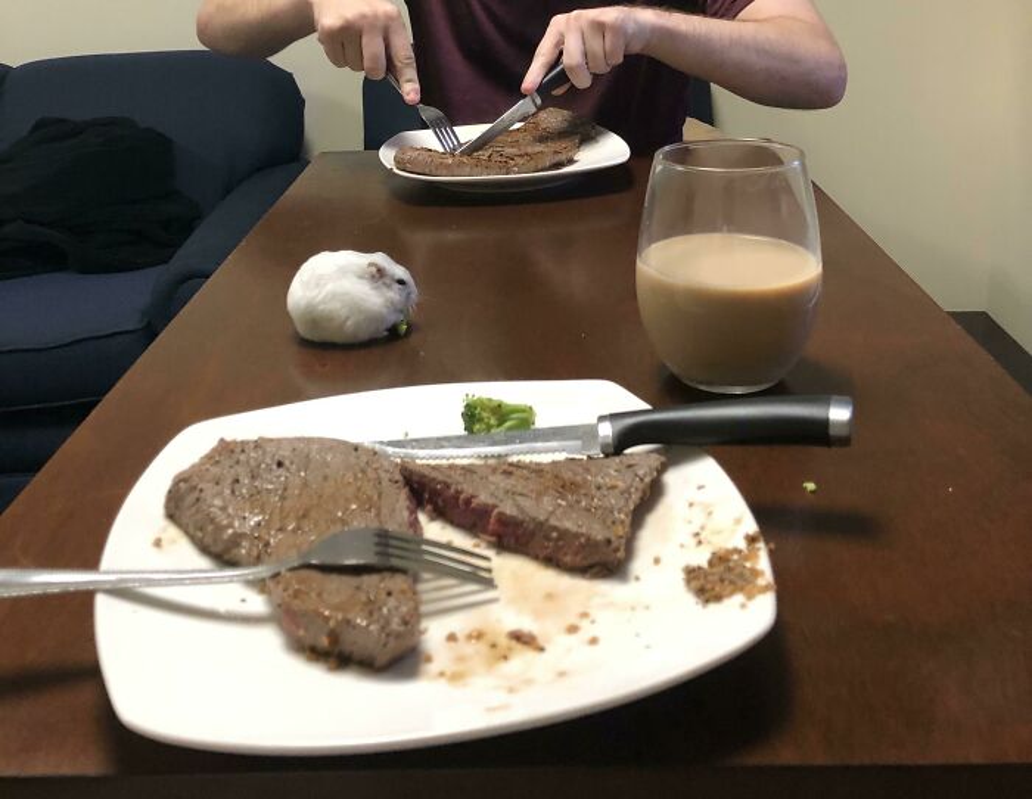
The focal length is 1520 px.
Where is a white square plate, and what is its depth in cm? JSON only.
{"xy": [444, 681], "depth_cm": 55.4}
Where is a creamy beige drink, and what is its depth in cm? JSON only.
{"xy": [727, 307], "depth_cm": 73.9}
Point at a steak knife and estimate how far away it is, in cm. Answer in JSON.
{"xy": [652, 431], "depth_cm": 67.2}
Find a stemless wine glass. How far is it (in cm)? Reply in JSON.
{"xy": [730, 261], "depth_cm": 76.1}
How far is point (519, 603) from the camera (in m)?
0.60
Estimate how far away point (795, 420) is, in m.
0.66
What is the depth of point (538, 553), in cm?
62.1
